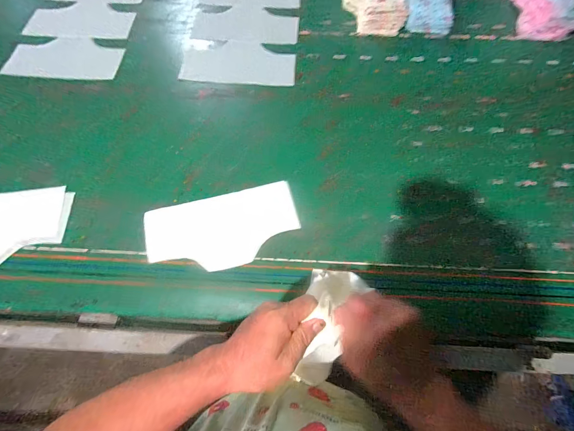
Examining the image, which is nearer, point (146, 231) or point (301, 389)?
point (301, 389)

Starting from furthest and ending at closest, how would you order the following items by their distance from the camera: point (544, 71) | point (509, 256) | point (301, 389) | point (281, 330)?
point (544, 71), point (509, 256), point (301, 389), point (281, 330)

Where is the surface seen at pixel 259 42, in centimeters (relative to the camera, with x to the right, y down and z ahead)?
(-8.4, -53.7, 89.1)

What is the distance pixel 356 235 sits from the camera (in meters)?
0.627

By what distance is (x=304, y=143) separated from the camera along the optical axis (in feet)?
2.336

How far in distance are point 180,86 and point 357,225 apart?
2.066ft

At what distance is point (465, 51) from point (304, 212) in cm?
72.7

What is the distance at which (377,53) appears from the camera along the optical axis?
85.3 cm

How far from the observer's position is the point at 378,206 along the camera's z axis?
0.642 metres

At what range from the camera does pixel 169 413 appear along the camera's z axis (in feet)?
1.019

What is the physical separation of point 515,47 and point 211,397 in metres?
1.191

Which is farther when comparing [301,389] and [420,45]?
[420,45]

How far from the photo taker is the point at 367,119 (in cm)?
72.2

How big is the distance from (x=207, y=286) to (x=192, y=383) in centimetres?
27.9

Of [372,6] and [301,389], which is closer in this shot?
[301,389]

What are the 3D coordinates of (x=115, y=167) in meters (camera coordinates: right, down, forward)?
(-0.402, -0.112, 0.676)

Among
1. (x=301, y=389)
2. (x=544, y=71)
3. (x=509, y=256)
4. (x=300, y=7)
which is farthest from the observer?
(x=300, y=7)

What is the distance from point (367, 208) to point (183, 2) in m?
0.943

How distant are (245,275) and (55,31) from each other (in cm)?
103.0

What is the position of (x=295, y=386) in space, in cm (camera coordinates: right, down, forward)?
(1.1, 22.8, 38.3)

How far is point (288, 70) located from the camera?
32.80 inches

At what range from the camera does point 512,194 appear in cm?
65.4

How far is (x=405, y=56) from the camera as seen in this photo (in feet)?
2.795
